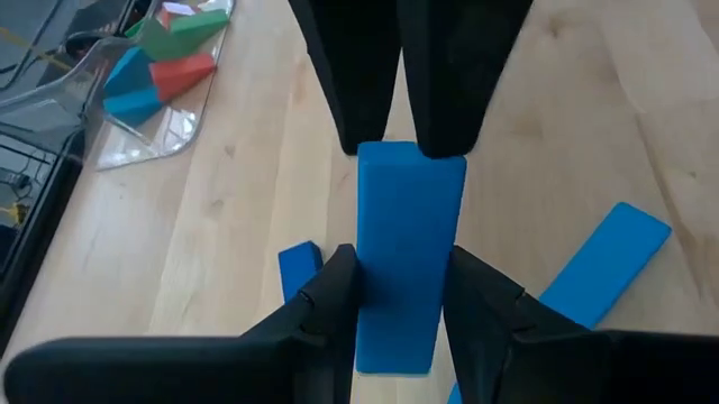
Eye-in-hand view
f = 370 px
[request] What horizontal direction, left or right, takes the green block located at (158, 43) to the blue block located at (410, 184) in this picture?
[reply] right
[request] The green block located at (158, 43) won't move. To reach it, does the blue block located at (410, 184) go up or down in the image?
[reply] up
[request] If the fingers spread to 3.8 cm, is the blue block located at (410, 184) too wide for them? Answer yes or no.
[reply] no
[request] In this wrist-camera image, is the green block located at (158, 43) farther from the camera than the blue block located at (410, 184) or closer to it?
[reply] farther
